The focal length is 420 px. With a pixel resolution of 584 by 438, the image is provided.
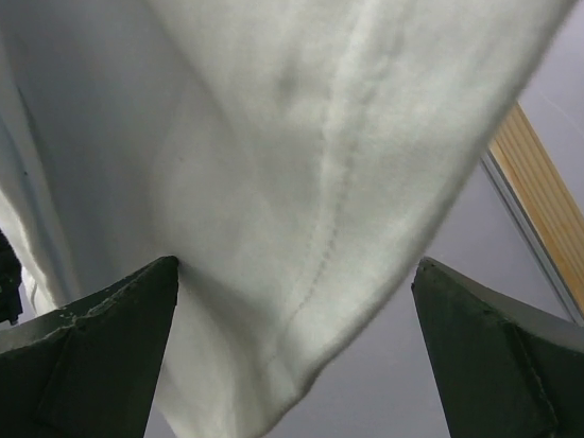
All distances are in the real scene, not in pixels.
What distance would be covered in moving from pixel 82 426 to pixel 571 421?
89 mm

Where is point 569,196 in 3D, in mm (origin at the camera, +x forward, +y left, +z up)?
(435, -295, 24)

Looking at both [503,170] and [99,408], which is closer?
[99,408]

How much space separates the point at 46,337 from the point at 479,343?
0.091 meters

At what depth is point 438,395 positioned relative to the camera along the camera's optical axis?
0.804 metres

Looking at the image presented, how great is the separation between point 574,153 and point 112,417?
2.621ft

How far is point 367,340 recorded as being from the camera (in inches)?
31.39

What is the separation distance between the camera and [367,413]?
2.567 ft

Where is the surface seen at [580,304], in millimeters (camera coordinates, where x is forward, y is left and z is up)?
(436, -307, -91)

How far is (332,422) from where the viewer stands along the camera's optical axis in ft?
2.532

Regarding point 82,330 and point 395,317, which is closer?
point 82,330

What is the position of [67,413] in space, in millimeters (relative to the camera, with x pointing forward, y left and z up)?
(80, 43, -37)

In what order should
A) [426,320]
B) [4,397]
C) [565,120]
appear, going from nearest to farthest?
1. [4,397]
2. [426,320]
3. [565,120]

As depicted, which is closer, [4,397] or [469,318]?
[4,397]

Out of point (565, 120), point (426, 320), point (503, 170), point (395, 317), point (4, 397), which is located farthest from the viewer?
point (395, 317)

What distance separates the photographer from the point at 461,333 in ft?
0.345

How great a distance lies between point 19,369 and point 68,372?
15 mm

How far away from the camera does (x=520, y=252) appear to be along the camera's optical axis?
2.831ft

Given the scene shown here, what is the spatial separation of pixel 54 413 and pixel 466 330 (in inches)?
3.56

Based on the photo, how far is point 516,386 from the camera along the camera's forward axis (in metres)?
0.079

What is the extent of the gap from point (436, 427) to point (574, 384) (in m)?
0.827

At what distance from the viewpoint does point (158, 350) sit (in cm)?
13.0

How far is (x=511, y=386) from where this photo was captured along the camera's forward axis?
3.18 inches
